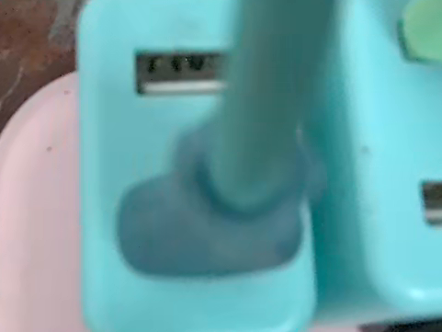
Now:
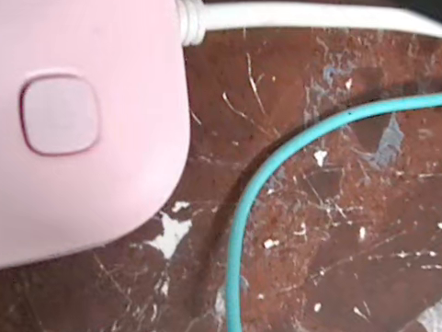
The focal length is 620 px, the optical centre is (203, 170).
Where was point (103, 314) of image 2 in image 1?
out of view
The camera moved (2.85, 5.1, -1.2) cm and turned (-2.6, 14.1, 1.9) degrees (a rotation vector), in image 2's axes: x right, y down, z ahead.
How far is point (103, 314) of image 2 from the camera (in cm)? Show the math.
In image 1: out of view, so can't triangulate
Estimated depth ≈ 15.5 cm
